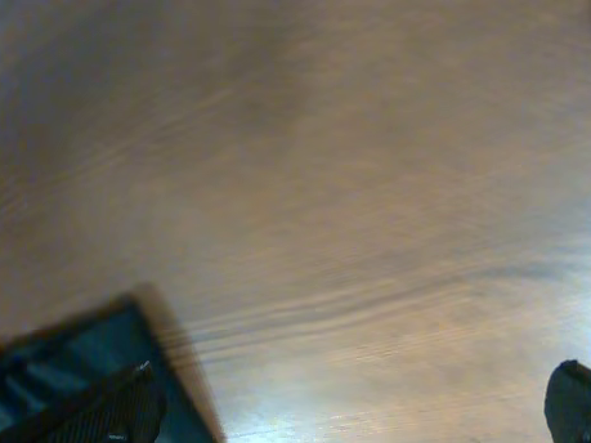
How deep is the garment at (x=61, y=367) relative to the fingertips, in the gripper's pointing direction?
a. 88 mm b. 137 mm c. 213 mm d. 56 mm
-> c. 213 mm
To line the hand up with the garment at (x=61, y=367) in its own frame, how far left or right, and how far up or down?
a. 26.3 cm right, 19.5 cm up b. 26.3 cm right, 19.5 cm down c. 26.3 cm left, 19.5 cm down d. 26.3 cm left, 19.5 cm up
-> c. 26.3 cm left, 19.5 cm down
